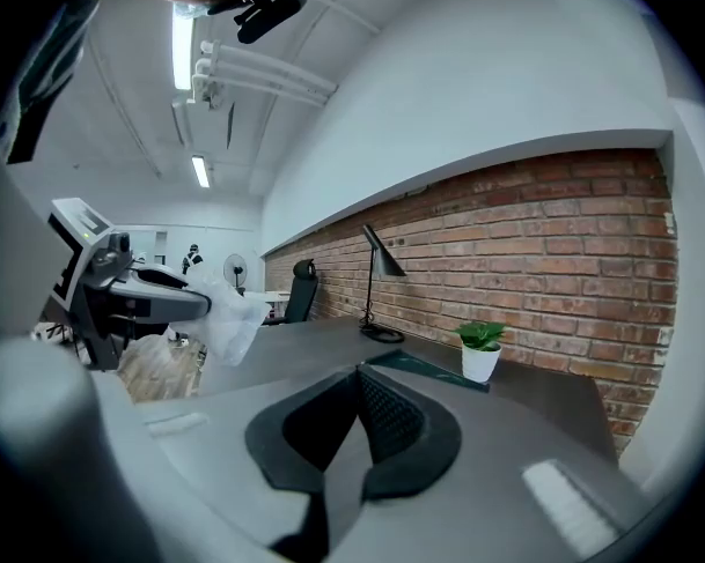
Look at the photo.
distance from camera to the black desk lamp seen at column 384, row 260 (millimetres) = 725
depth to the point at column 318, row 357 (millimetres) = 571
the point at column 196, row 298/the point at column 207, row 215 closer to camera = point at column 196, row 298
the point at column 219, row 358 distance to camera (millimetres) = 161
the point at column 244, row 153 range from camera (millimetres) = 2458
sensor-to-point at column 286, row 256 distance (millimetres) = 2601
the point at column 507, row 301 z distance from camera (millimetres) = 471
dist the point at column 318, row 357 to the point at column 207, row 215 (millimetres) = 4992
